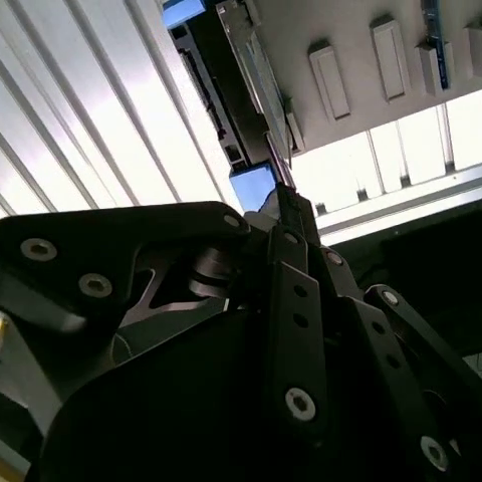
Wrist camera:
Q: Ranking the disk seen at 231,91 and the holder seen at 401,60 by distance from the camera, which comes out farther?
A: The holder.
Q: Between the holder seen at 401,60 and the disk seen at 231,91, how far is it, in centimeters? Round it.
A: 18 cm.
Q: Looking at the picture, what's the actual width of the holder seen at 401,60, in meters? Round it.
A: 0.02 m.
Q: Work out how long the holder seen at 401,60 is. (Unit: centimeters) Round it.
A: 5 cm.
